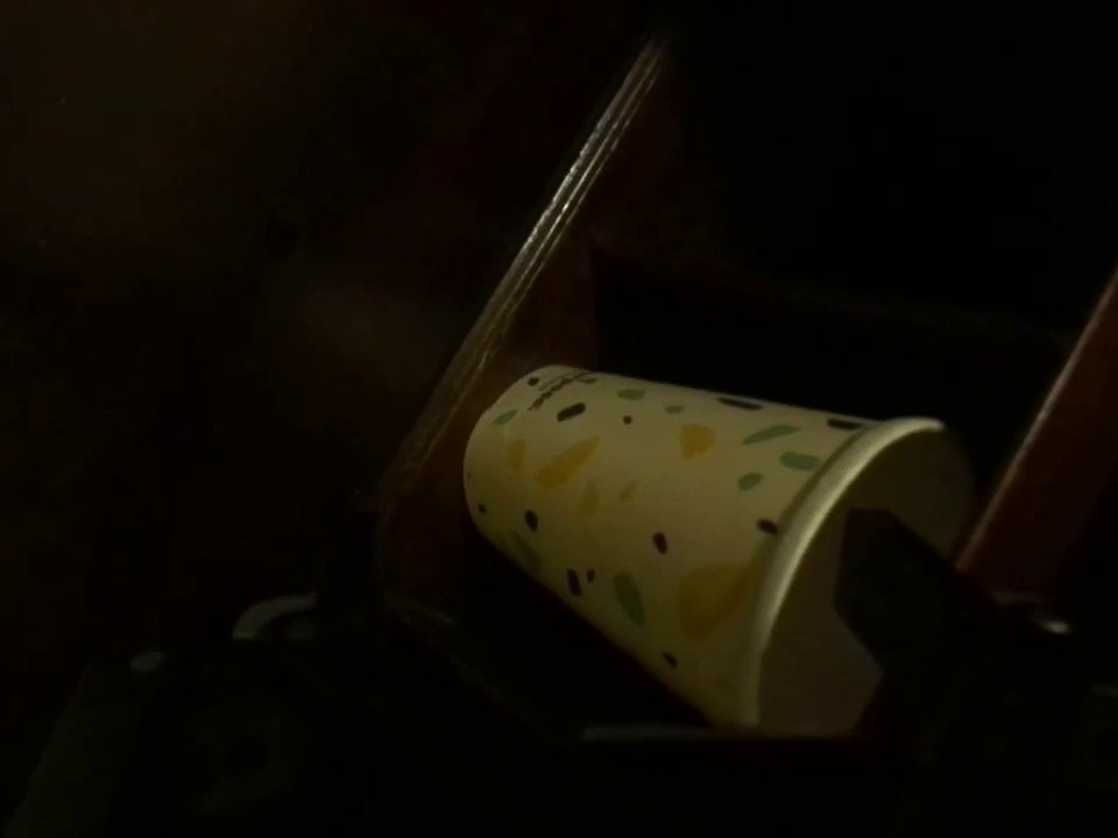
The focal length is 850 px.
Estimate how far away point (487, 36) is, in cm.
21.9
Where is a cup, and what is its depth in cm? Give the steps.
Position in the image: (660, 492)
Edges: (686, 700), (730, 396)
Apparent size = √((730 - 686)² + (700 - 396)²) = 307 px
Physical size ≈ 6.8 cm
Depth = focal length · physical size / apparent size = 850 · 6.8 / 307 = 18.8 cm
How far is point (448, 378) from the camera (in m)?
0.240
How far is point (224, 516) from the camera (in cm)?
21.3
